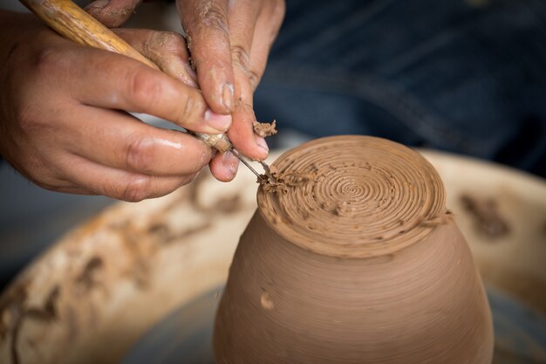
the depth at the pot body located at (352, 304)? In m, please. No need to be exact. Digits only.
0.39
